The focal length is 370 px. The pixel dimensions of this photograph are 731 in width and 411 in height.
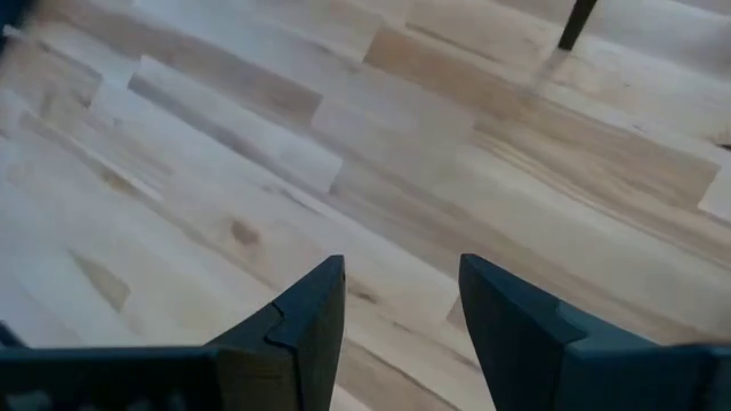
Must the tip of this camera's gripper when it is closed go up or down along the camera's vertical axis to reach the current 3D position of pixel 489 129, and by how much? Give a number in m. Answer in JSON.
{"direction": "up", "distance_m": 0.082}

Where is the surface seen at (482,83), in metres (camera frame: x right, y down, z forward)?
(0.092, -0.103, 0.310)

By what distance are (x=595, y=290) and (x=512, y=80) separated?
178 mm

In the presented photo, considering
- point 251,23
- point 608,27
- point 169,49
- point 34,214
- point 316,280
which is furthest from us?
point 34,214

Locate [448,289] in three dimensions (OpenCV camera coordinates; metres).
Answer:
(0.062, 0.068, 0.303)

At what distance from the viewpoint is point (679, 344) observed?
0.261m

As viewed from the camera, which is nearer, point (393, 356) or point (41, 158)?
point (393, 356)

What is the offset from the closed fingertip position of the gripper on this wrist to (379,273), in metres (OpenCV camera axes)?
(-0.005, 0.039, 0.210)

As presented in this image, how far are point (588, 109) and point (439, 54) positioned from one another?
0.130m

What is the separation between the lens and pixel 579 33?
29.4cm

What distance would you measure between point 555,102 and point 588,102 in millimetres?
24

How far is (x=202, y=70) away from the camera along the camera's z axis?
1.266ft

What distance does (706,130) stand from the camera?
0.875ft

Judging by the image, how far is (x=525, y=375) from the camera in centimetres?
7.1

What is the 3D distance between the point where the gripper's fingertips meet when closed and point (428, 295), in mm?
208

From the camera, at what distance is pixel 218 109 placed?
14.82 inches

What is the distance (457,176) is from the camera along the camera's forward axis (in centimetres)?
30.9

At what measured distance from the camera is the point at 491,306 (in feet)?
0.275

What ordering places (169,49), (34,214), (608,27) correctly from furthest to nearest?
(34,214) → (169,49) → (608,27)

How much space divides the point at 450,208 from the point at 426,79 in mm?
115

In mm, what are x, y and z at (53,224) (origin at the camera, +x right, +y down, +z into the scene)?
(-372, 21, 423)

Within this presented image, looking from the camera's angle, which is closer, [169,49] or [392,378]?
[392,378]

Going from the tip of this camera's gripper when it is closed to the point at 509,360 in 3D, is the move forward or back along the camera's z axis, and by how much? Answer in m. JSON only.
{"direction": "back", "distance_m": 0.033}

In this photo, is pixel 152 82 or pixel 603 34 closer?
pixel 603 34

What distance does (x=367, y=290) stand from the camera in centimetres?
32.0

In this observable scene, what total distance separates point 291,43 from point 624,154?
0.307 m

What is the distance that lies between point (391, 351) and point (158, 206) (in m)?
0.281
